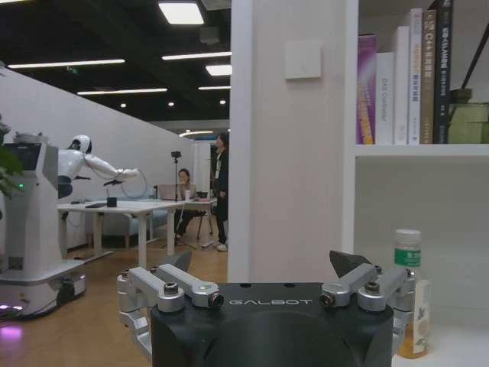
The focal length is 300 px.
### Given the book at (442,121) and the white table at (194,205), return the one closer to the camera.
The book

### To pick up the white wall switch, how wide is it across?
86 millimetres

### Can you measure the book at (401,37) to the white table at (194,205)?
3764 millimetres

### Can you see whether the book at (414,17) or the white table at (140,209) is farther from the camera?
The white table

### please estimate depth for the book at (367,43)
530 millimetres

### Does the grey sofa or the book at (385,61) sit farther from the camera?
The grey sofa

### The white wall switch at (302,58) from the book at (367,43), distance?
220 millimetres

